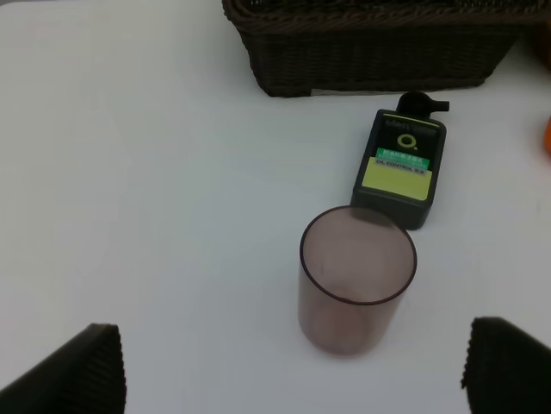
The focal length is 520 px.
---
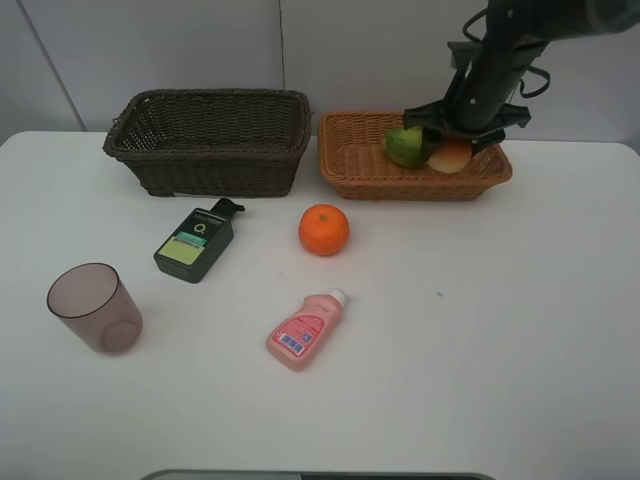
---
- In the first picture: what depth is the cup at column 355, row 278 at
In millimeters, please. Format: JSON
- {"result_mm": 380}
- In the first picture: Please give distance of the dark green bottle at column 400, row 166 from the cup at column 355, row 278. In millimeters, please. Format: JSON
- {"result_mm": 110}
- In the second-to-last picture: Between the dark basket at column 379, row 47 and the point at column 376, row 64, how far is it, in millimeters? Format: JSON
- {"result_mm": 22}
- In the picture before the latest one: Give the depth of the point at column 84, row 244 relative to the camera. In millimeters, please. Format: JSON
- {"result_mm": 429}
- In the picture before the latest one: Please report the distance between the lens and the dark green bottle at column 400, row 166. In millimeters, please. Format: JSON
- {"result_mm": 434}
